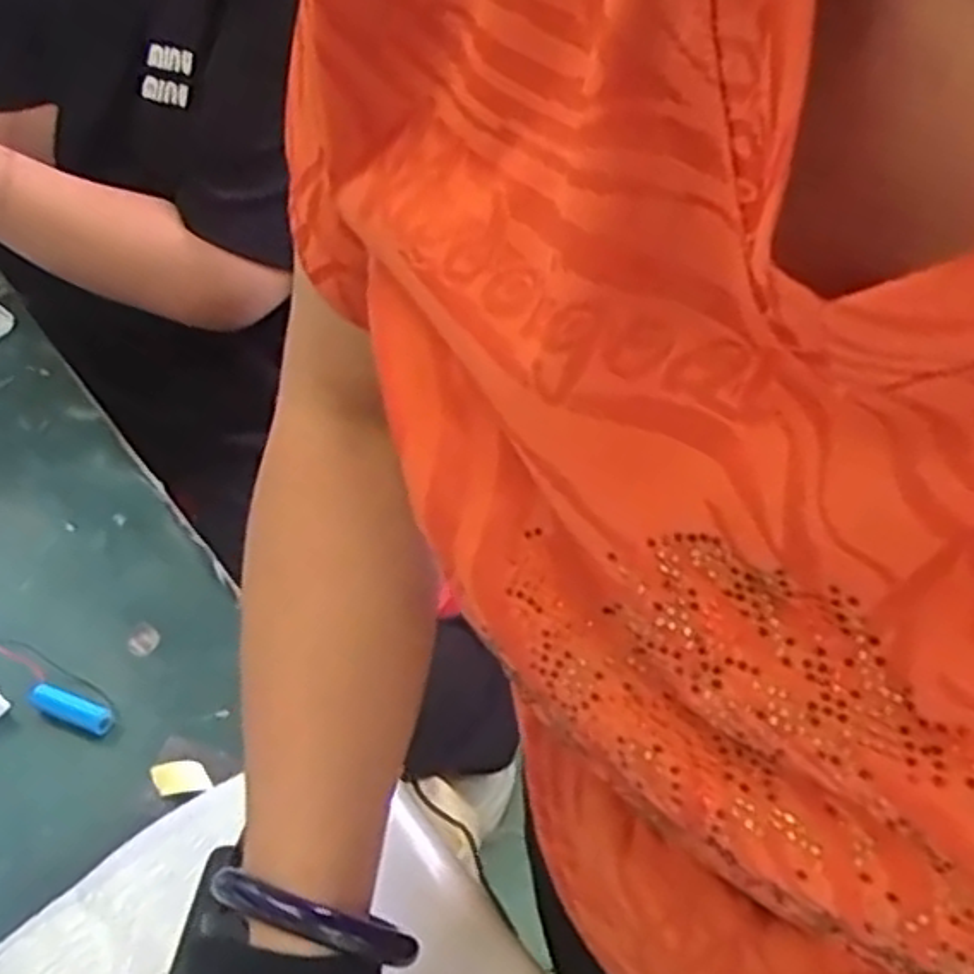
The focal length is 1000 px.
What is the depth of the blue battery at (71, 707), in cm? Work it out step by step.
Edges: (29, 692), (112, 727)
Real span ~ 5.0 cm
Span in pixels = sqrt((112 - 29)**2 + (727 - 692)**2) = 90 px
Depth = focal length * real span / span in pixels = 1000 * 5.0 / 90 = 55.6 cm
